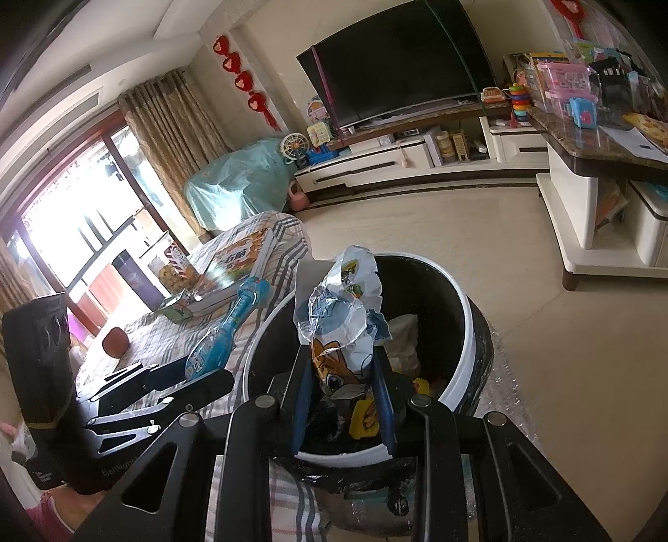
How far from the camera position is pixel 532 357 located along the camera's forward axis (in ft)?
1.734

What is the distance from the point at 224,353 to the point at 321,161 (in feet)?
6.516

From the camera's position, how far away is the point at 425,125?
124.6 cm

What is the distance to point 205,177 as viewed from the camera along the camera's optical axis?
2076 mm

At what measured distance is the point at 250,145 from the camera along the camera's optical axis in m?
2.105

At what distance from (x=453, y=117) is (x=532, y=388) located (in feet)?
4.488

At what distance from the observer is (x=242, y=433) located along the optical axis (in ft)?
0.198

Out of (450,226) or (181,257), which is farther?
(450,226)

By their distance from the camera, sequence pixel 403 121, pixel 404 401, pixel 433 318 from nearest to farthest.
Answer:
pixel 404 401 → pixel 433 318 → pixel 403 121

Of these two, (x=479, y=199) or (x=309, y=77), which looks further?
(x=309, y=77)

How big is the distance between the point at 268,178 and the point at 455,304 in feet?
6.717

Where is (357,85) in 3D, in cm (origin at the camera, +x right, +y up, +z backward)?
(12.3, 133.8, -132.3)

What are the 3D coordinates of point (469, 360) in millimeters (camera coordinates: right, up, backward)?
(79, -45, -137)

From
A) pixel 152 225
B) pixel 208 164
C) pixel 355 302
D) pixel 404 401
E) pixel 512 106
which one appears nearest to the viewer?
pixel 404 401

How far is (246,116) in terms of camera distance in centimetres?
214.0

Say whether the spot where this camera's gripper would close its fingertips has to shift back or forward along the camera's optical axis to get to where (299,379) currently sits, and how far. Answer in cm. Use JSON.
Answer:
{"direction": "back", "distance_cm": 3.8}

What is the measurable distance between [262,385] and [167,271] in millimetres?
467

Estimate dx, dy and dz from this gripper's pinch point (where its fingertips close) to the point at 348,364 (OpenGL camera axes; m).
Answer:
(0.003, 0.005, 0.027)

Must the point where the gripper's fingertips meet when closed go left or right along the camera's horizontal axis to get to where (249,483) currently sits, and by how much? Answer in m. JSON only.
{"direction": "left", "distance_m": 0.022}

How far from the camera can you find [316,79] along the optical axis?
1386 millimetres

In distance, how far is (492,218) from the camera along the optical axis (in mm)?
1026

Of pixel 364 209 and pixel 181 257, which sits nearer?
pixel 181 257

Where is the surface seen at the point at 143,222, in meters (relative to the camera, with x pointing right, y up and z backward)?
(-2.867, 0.939, -2.887)

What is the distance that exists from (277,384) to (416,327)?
21.2 centimetres

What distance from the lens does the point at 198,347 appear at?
163mm

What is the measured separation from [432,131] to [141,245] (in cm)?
390.7

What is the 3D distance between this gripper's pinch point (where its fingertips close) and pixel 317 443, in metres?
0.123
